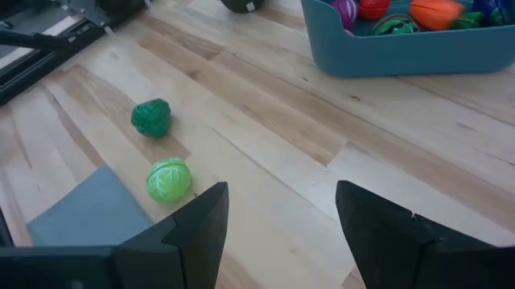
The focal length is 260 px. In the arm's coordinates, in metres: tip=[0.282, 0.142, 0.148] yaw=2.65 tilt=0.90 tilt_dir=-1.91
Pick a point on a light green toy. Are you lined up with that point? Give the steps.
Light green toy: at (169, 179)
Going straight down, the gripper lands at: (301, 250)
Offset right in the picture ≈ -0.134 m
Offset up in the picture ≈ 0.071 m
Picture right, in the arm's axes = (cos(yaw), sin(yaw)) = (cos(2.65), sin(2.65)) = (-0.882, 0.472)
Picture up, in the arm's axes = (-sin(yaw), cos(yaw)) = (-0.472, -0.882)
Move = offset right * picture right + offset up * picture up = -0.134 * (-0.882, 0.472) + 0.071 * (-0.472, -0.882) = (0.085, -0.126) m
New position = tip + move = (0.282, 0.142) + (0.085, -0.126) = (0.367, 0.016) m
Distance to move = sqrt(0.085^2 + (-0.126)^2) = 0.152 m
Lined up (within 0.02 m)? 0.152 >= 0.02, so no
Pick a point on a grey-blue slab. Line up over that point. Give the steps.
Grey-blue slab: at (97, 217)
Going straight down, the gripper lands at: (301, 250)
Offset right in the picture ≈ -0.234 m
Offset up in the picture ≈ 0.040 m
Picture right, in the arm's axes = (cos(yaw), sin(yaw)) = (cos(2.65), sin(2.65)) = (-0.882, 0.472)
Picture up, in the arm's axes = (-sin(yaw), cos(yaw)) = (-0.472, -0.882)
Move = offset right * picture right + offset up * picture up = -0.234 * (-0.882, 0.472) + 0.040 * (-0.472, -0.882) = (0.188, -0.146) m
New position = tip + move = (0.282, 0.142) + (0.188, -0.146) = (0.470, -0.004) m
Distance to move = sqrt(0.188^2 + (-0.146)^2) = 0.238 m
Lined up before moving (within 0.02 m)? 0.238 >= 0.02, so no
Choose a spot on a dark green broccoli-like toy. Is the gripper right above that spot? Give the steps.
Dark green broccoli-like toy: at (150, 119)
Going straight down, the gripper lands at: (301, 250)
Offset right in the picture ≈ -0.182 m
Offset up in the picture ≈ 0.162 m
Picture right, in the arm's axes = (cos(yaw), sin(yaw)) = (cos(2.65), sin(2.65)) = (-0.882, 0.472)
Picture up, in the arm's axes = (-sin(yaw), cos(yaw)) = (-0.472, -0.882)
Move = offset right * picture right + offset up * picture up = -0.182 * (-0.882, 0.472) + 0.162 * (-0.472, -0.882) = (0.084, -0.229) m
New position = tip + move = (0.282, 0.142) + (0.084, -0.229) = (0.366, -0.087) m
Distance to move = sqrt(0.084^2 + (-0.229)^2) = 0.244 m
Lined up (within 0.02 m)? 0.244 >= 0.02, so no
